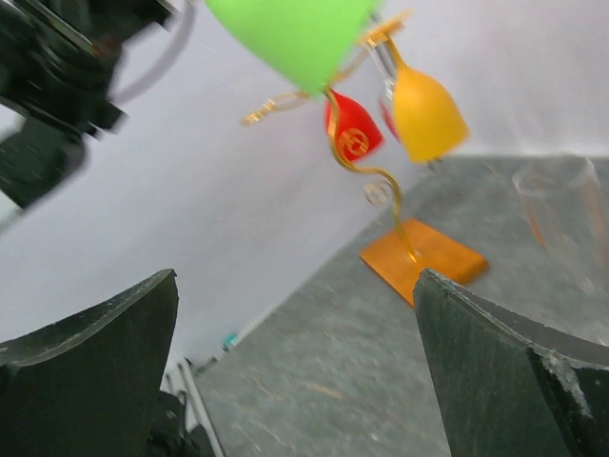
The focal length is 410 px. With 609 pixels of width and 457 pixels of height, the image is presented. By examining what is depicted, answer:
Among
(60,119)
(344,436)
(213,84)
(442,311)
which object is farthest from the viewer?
(213,84)

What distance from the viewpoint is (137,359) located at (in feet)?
0.36

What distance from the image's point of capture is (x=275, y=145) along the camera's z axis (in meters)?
0.83

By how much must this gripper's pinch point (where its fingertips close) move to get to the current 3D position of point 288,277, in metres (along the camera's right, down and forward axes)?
(-0.029, 0.085, 0.708)

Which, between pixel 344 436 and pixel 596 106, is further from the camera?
pixel 596 106

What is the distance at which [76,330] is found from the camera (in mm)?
88

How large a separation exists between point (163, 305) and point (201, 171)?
0.67 metres

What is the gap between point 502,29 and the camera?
66.6 cm

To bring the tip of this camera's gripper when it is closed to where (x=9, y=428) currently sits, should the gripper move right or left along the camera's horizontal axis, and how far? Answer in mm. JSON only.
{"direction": "left", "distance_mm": 42}

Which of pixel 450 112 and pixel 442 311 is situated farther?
pixel 450 112

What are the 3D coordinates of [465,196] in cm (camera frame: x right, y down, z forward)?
(29.4, -5.8, 75.3)

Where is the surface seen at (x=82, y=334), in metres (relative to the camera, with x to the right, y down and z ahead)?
(-0.047, 0.022, 0.086)

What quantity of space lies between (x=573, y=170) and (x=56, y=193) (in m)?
0.72

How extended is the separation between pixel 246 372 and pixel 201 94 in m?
0.50

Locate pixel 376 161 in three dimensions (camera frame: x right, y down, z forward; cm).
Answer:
(15.9, -14.9, 91.7)

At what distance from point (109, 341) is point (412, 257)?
600 millimetres

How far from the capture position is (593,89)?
0.61 metres

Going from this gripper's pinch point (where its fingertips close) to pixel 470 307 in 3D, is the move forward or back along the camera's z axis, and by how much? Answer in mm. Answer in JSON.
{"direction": "back", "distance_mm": 46}

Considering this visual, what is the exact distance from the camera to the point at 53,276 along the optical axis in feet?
2.29

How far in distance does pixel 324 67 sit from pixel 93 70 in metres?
0.22

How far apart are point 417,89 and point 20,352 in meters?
0.50

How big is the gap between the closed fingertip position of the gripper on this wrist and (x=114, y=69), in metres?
0.28

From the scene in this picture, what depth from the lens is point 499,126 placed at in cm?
79.4

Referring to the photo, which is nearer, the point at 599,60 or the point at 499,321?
the point at 499,321

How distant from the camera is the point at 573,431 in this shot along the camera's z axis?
64 mm

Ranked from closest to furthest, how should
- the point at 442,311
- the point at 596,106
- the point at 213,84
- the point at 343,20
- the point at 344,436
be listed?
the point at 442,311 → the point at 343,20 → the point at 344,436 → the point at 596,106 → the point at 213,84

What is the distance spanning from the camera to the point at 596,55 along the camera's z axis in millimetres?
582
